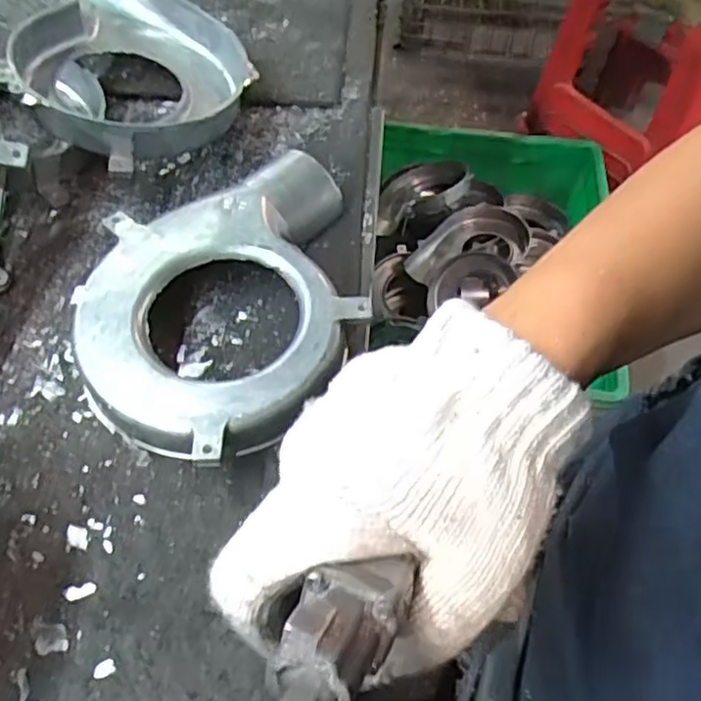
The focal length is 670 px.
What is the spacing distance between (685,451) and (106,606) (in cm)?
24.8

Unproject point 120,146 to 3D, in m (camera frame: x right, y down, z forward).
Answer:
(-0.138, -0.123, 0.406)

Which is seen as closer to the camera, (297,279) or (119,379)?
(119,379)

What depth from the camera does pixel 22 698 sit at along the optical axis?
279mm

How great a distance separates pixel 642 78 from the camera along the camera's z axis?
137.2cm

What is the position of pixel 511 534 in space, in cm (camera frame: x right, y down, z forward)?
(4.7, 5.3, 19.5)

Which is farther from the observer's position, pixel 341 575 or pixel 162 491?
pixel 162 491

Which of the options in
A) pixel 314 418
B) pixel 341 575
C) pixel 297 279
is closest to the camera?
pixel 341 575

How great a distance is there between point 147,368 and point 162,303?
0.07m

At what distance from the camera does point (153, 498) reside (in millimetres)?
328

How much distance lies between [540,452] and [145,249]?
257mm

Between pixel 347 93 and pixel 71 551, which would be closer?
pixel 71 551

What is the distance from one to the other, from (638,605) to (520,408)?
0.11 m

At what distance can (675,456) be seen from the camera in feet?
0.78

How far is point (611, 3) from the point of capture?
41.99 inches

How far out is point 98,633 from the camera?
294 millimetres

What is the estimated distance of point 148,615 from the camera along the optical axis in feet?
0.98

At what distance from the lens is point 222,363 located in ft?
1.21

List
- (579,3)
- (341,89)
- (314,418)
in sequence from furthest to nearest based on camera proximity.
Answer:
(579,3) → (341,89) → (314,418)

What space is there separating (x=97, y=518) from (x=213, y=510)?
55 millimetres

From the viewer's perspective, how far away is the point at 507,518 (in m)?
0.19

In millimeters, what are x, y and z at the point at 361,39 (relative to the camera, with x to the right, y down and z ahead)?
(24, -661, 1431)

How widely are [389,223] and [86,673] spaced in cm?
91.3
